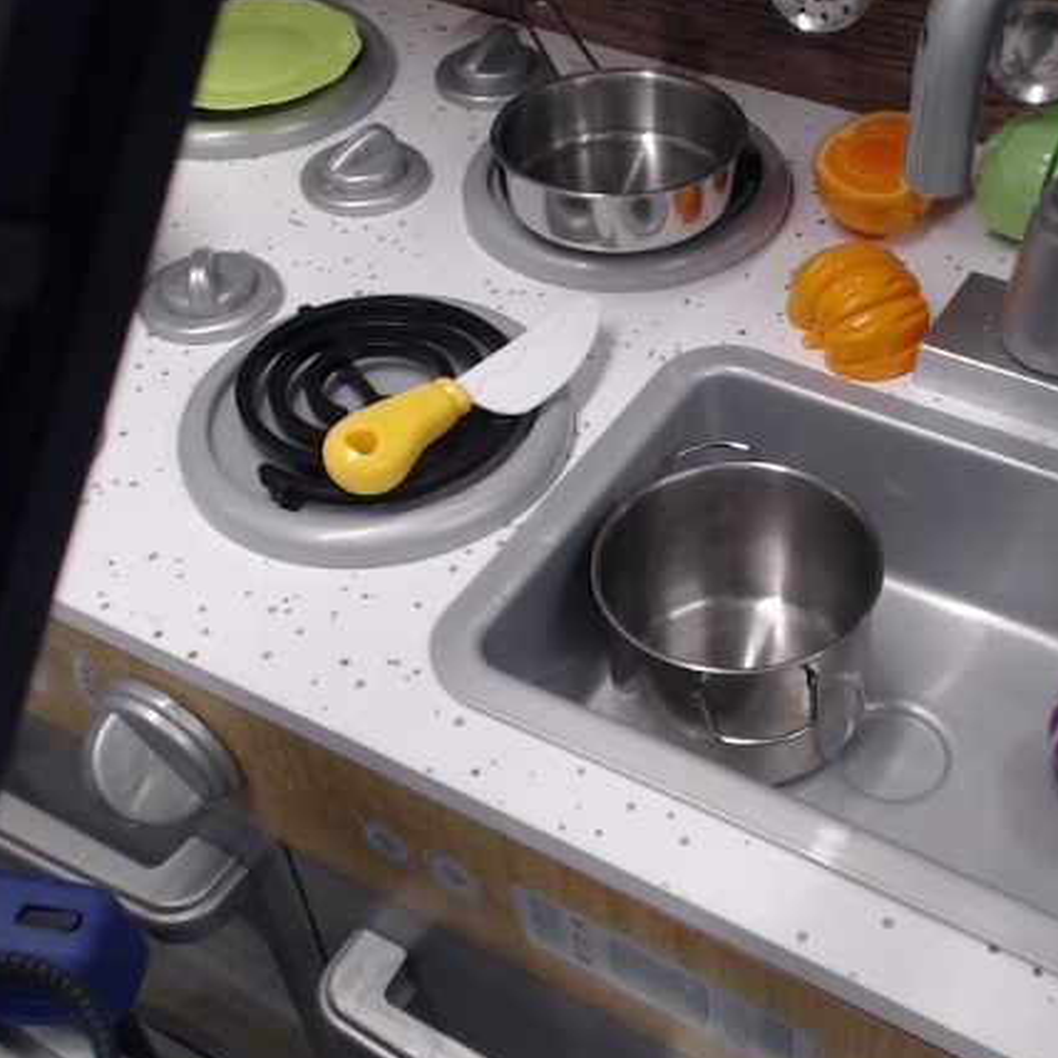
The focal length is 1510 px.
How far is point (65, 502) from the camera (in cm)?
15.8
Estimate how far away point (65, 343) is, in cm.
14.8
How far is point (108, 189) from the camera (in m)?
0.142
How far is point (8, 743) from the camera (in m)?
0.169
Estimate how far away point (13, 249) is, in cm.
13.9
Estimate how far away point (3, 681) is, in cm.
16.4
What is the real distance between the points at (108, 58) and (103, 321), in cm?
2.6
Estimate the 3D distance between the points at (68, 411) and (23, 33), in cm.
3.9
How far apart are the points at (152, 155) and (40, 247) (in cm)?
1.3
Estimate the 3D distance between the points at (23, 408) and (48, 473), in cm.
0.9
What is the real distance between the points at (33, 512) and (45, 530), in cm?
0.3
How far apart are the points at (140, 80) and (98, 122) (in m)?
0.005
